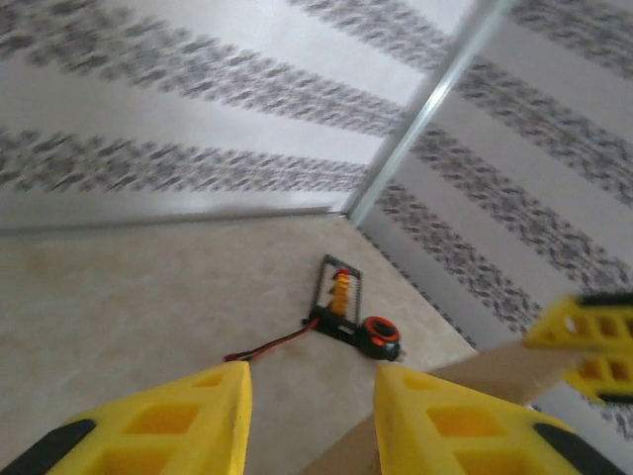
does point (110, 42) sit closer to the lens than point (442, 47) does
Yes
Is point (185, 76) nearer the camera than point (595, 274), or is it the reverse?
point (185, 76)
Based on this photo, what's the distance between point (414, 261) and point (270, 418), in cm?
50.8
